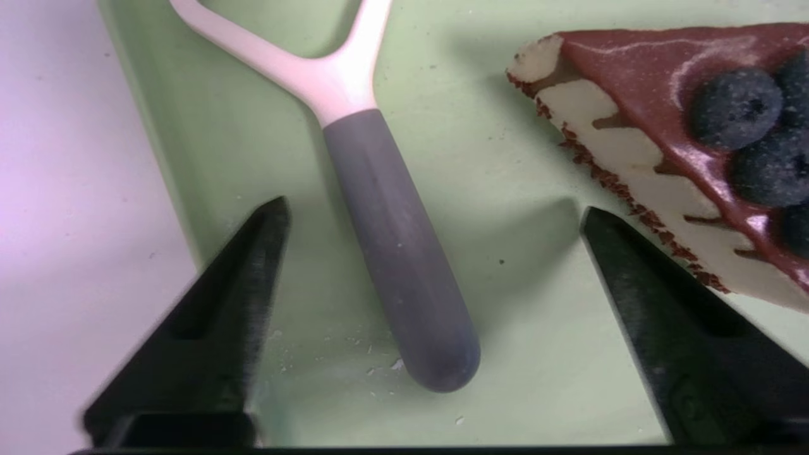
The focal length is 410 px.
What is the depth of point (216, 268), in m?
0.090
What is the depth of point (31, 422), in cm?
13.9
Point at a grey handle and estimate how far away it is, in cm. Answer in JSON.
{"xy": [406, 260], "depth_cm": 11.3}
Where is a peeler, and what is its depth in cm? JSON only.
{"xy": [330, 81], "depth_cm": 11.3}
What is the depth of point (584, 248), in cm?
13.4
